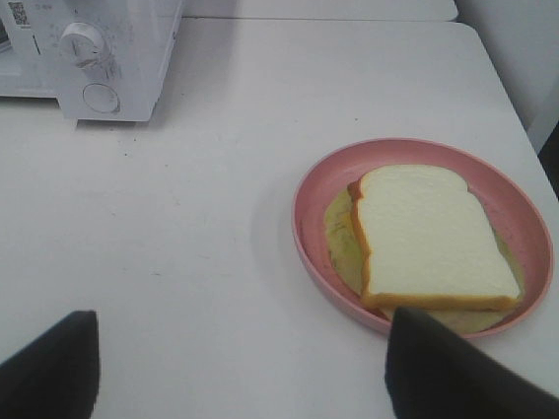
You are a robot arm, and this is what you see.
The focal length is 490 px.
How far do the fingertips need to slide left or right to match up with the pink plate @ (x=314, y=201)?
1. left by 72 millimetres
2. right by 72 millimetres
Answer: 2. right by 72 millimetres
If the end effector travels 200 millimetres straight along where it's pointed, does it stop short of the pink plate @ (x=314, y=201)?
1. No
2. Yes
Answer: 2. Yes
